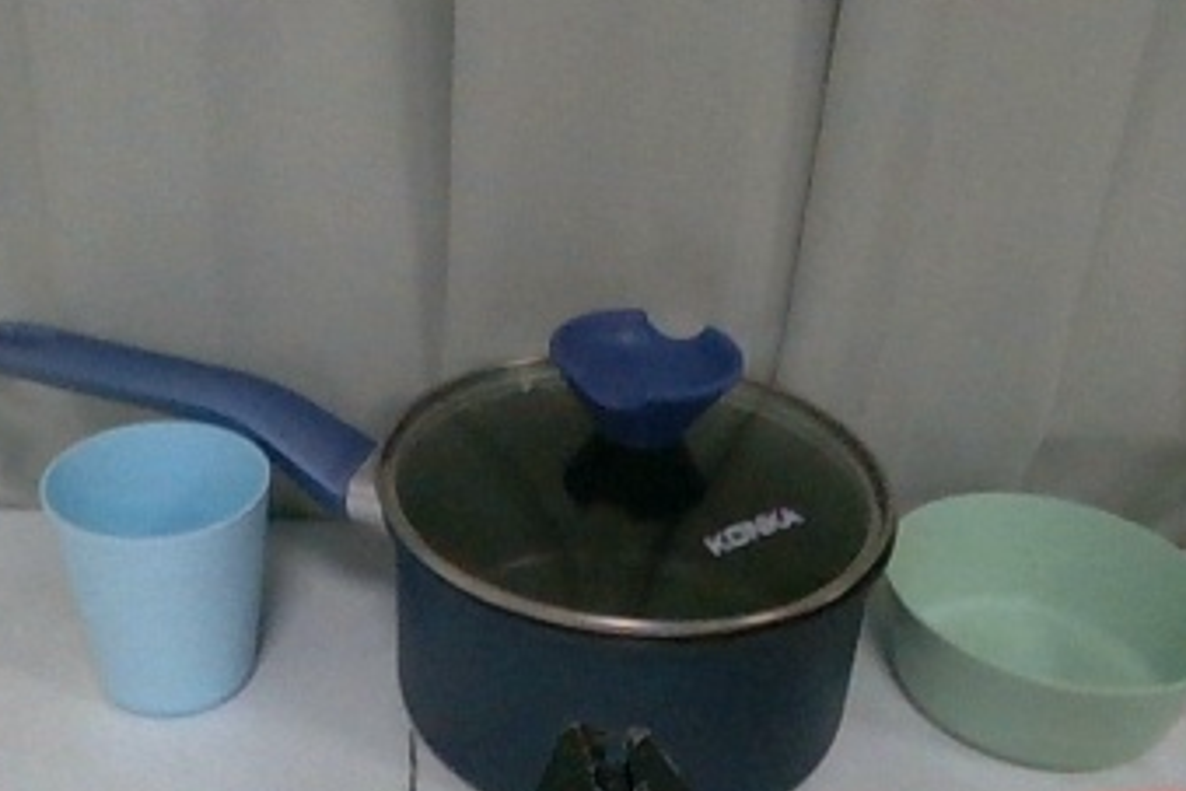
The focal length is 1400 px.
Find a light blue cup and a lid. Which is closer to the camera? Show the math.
Light blue cup: at (152, 491), depth: about 50.7 cm
Lid: at (743, 526), depth: about 43.4 cm
Compare the depths: 43.4 < 50.7
Closer to the camera: lid
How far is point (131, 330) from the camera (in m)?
0.53
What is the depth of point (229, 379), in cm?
51.6
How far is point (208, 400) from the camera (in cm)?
50.8
